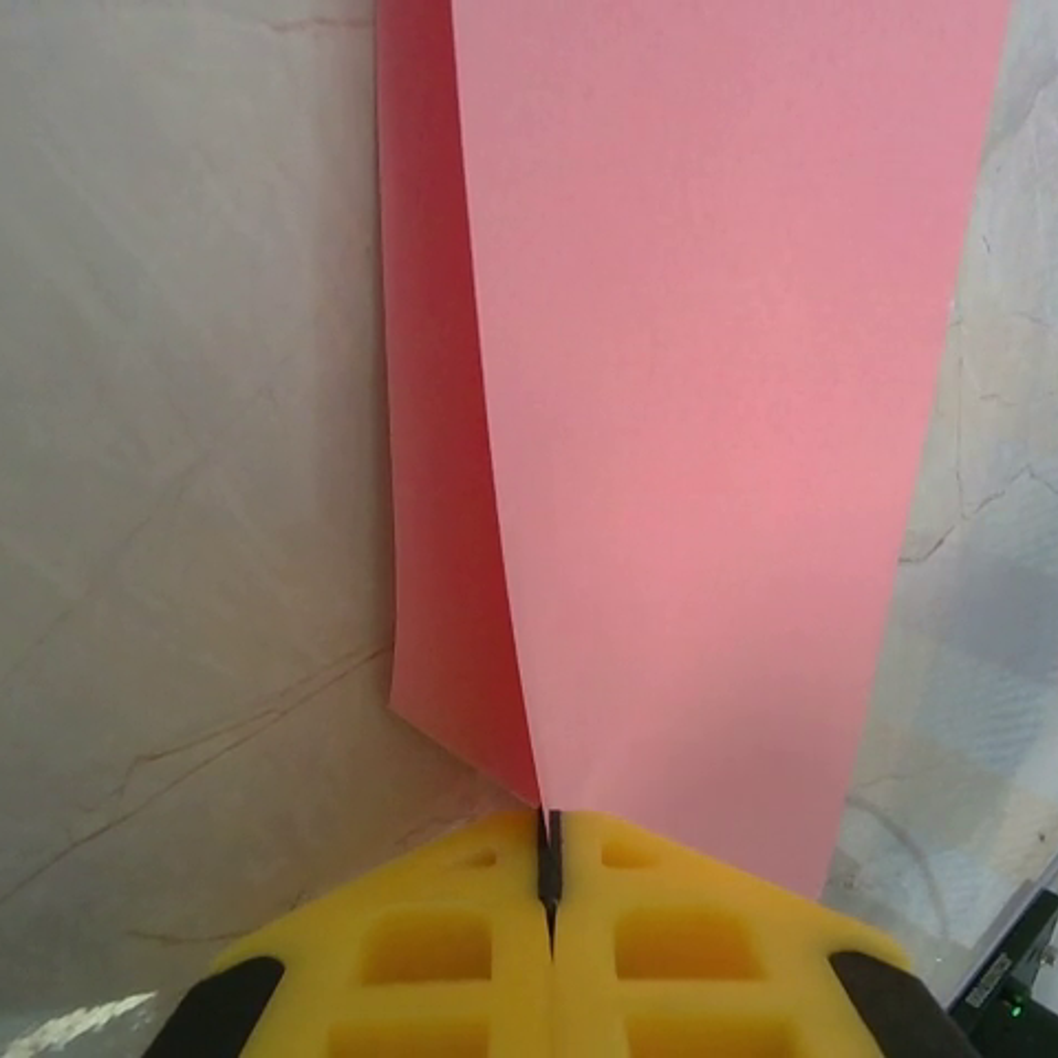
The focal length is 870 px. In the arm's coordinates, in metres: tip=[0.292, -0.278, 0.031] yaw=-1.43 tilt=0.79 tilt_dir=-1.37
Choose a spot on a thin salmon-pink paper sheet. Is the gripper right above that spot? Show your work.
Thin salmon-pink paper sheet: at (713, 214)
Going straight down, the gripper lands at: (472, 801)
Gap right in the picture ≈ 0.035 m
Gap up in the picture ≈ 0.063 m
Picture right, in the arm's axes = (cos(yaw), sin(yaw)) = (cos(-1.43), sin(-1.43)) = (0.140, -0.990)
Picture up, in the arm's axes = (-sin(yaw), cos(yaw)) = (0.990, 0.140)
Move = gap right × picture right + gap up × picture up = 0.035 × (0.140, -0.990) + 0.063 × (0.990, 0.140) = (0.067, -0.026) m
Target = tip + move = (0.292, -0.278) + (0.067, -0.026) = (0.359, -0.304) m
Length of the move = √(0.067² + (-0.026)²) = 0.072 m
Lined up (within 0.02 m)? 0.072 ≥ 0.02, so no
